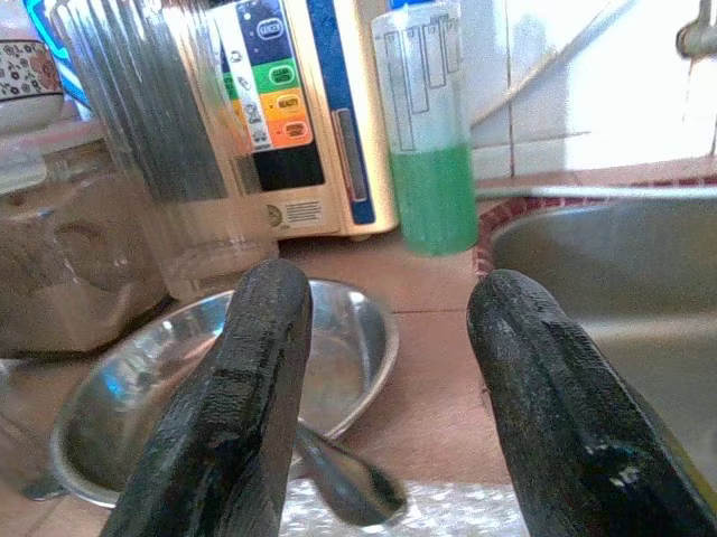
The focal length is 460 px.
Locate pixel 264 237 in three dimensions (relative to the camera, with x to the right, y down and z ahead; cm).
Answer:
(-7.8, -2.6, 36.5)

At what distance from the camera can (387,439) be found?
7.68 inches

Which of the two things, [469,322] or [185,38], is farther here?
[185,38]

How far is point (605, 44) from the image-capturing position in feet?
1.403

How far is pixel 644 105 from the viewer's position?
444 millimetres

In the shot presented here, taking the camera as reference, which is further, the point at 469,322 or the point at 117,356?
the point at 117,356

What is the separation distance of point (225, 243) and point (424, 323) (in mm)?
180

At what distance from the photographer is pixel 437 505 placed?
14.8cm

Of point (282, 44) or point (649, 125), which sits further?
point (649, 125)

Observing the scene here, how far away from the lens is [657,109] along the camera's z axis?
0.444m

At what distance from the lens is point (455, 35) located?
0.294 meters

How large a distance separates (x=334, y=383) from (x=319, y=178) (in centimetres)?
17.9

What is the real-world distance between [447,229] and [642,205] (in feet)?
0.645

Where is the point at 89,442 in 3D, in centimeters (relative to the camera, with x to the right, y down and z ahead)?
(-12.3, 7.9, 20.2)

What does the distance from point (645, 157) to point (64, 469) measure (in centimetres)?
54.1

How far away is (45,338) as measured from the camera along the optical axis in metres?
0.294

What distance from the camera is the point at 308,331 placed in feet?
0.317

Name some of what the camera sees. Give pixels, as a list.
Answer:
- spoon [342,478]
